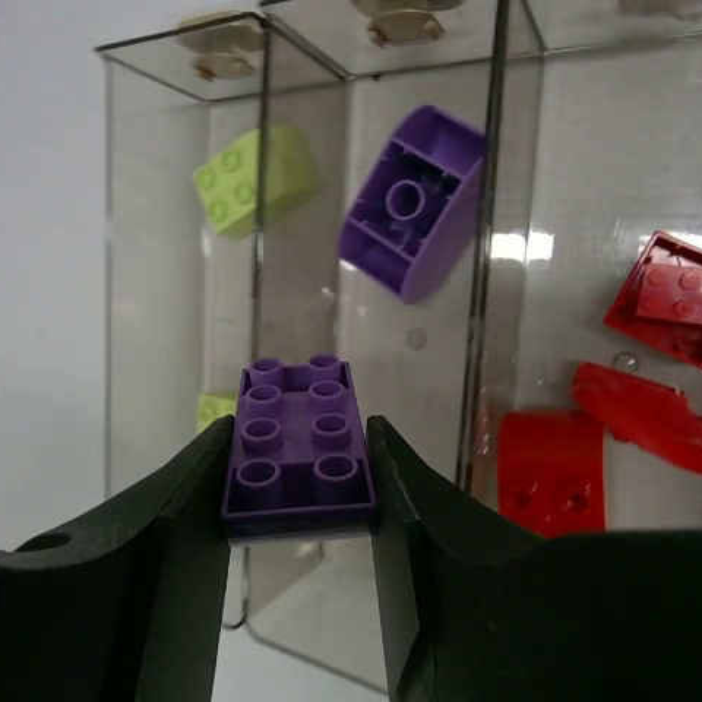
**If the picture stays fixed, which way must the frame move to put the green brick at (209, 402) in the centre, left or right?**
left

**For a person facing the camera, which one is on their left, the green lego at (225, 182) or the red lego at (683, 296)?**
the red lego

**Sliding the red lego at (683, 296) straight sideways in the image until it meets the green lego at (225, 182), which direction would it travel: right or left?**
left

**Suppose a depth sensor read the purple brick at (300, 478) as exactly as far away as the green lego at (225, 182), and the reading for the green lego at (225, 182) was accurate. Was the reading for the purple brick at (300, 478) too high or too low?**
too high

